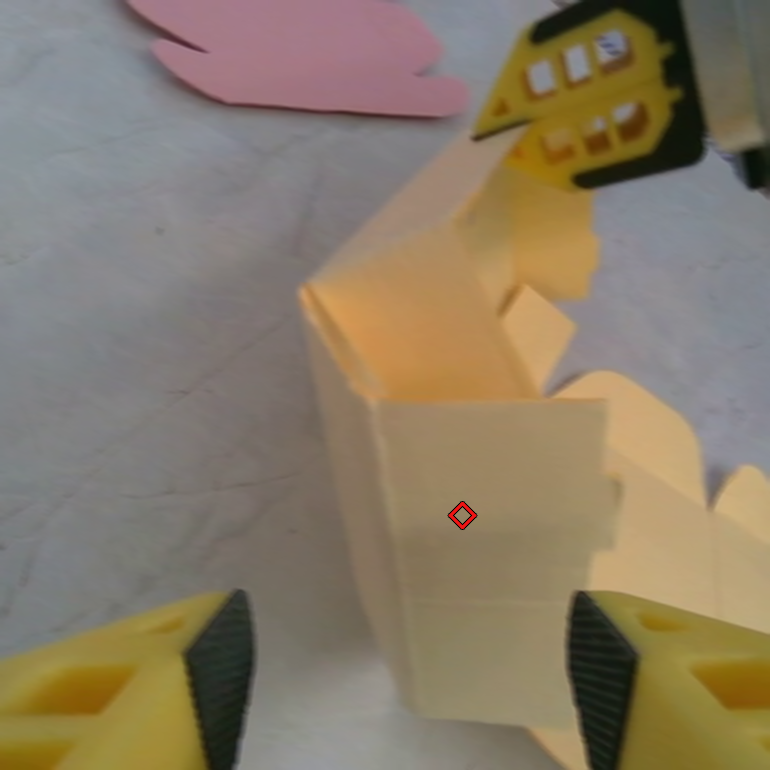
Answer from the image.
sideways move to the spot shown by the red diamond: 0.4 inches to the right
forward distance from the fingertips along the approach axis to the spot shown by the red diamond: 1.1 inches
